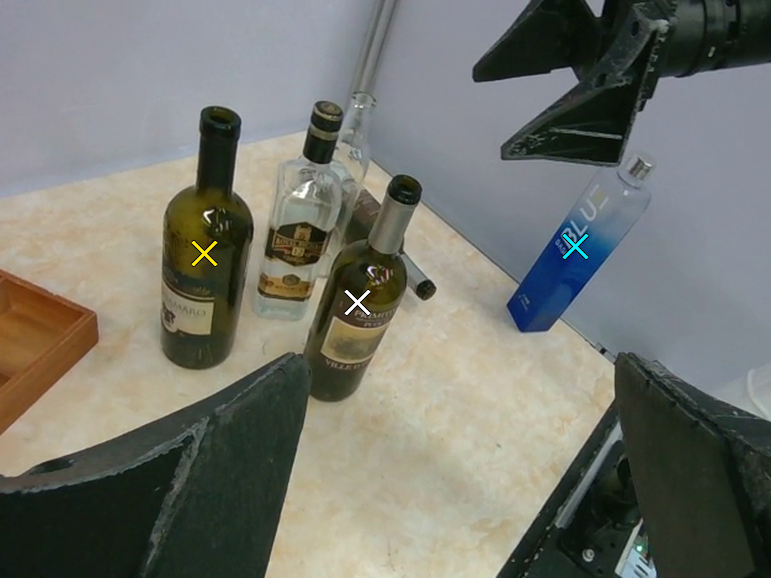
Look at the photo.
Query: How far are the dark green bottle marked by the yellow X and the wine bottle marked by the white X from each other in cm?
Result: 13.8 cm
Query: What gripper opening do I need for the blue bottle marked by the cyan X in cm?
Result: 8.0 cm
